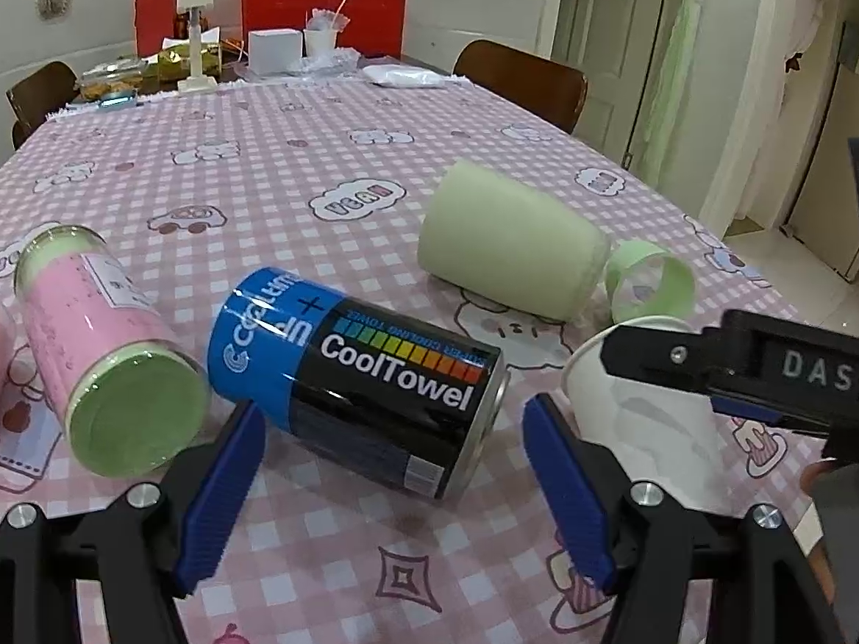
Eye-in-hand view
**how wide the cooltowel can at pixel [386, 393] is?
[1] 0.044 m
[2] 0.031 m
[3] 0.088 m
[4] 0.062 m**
[4] 0.062 m

